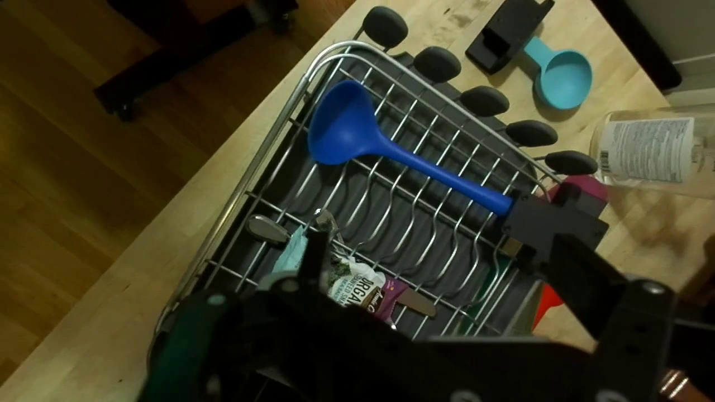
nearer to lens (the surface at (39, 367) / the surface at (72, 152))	surface at (39, 367)
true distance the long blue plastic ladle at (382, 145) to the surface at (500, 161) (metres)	0.162
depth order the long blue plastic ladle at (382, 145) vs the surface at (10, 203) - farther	surface at (10, 203)
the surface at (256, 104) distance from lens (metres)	1.434
